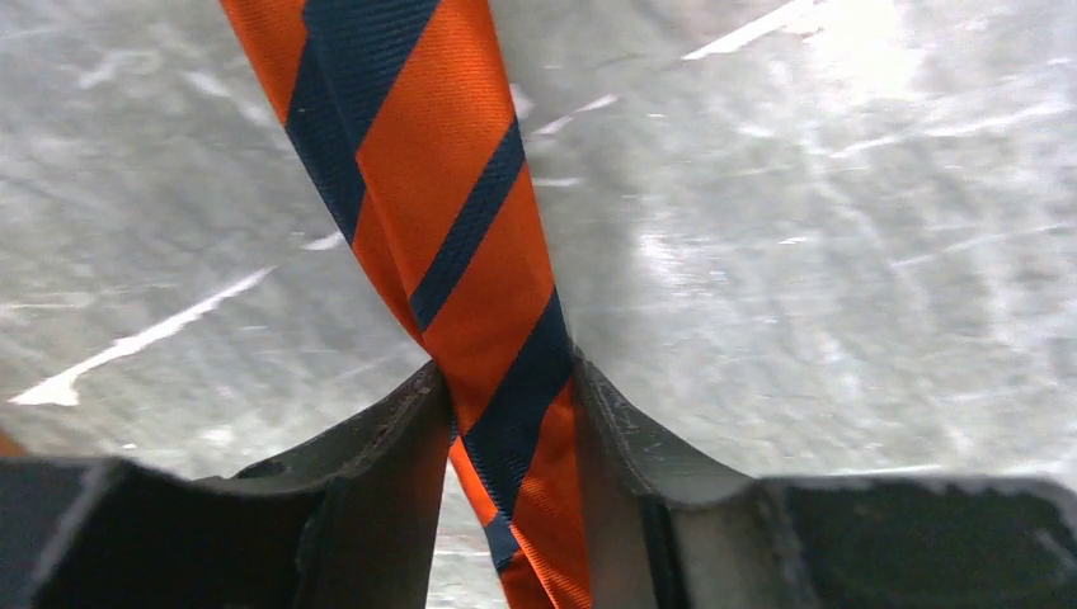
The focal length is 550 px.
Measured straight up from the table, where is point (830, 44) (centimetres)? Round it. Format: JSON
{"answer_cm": 0}
